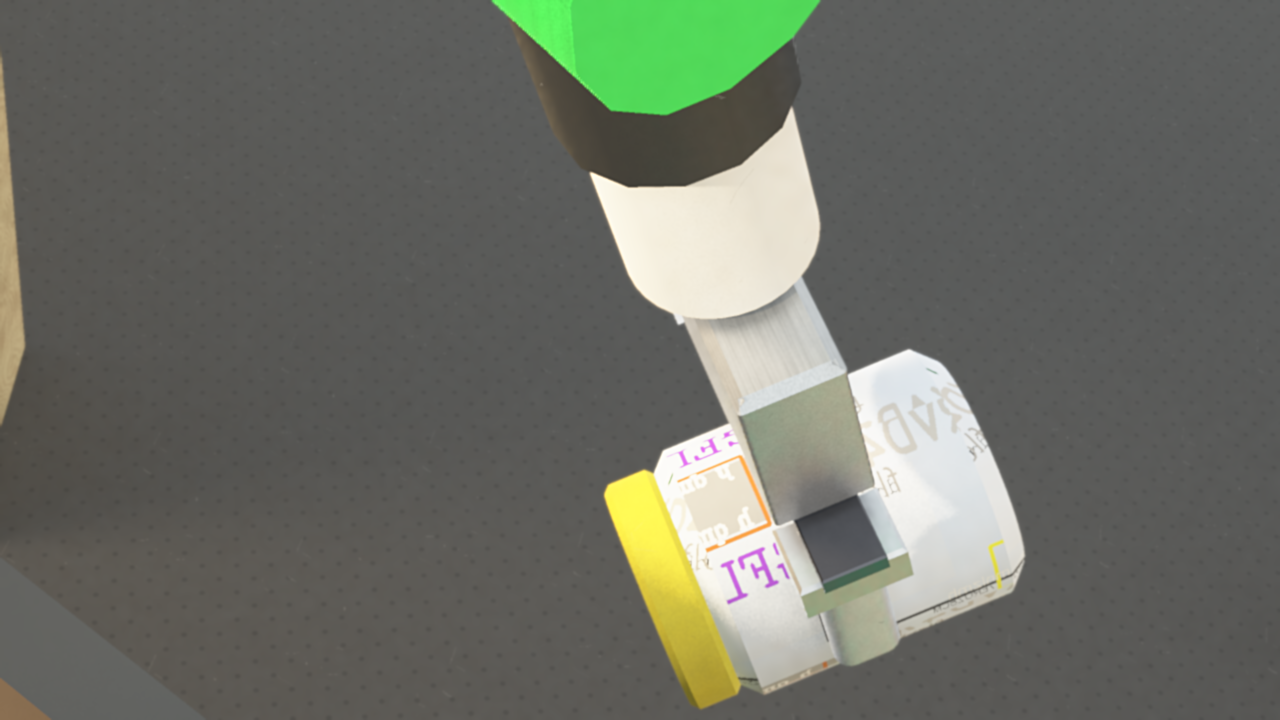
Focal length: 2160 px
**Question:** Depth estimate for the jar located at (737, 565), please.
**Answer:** Approx. 57 cm

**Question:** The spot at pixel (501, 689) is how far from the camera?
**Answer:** Approx. 180 cm

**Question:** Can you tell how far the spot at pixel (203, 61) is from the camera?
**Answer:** Approx. 232 cm

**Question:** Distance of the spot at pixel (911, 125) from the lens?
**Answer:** Approx. 242 cm

